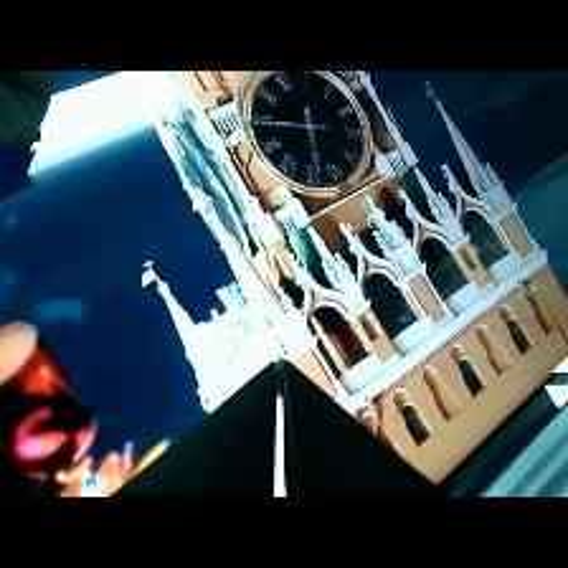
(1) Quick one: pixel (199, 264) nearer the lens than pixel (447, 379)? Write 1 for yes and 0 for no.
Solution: 1
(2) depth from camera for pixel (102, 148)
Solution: Around 35.5 cm.
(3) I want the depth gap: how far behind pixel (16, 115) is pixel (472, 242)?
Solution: Pixel (472, 242) is 12.9 cm farther back.
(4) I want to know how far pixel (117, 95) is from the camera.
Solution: Maybe 36.5 cm.
